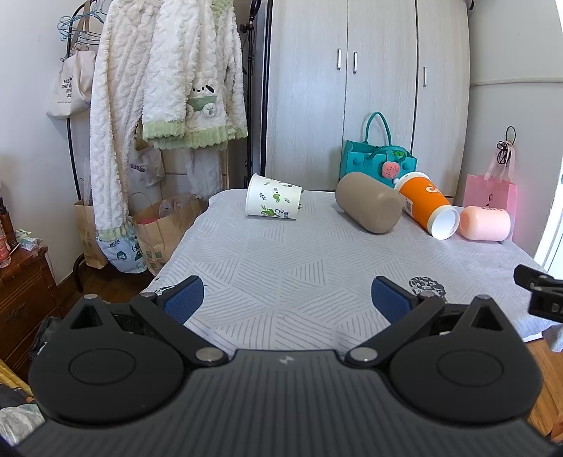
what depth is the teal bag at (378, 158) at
around 90.4 cm
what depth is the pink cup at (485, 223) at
around 35.0 cm
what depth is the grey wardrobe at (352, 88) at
around 98.6 cm
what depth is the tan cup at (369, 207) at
around 36.1 cm
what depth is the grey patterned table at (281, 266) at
around 29.4 cm
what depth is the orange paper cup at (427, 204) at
around 38.5 cm
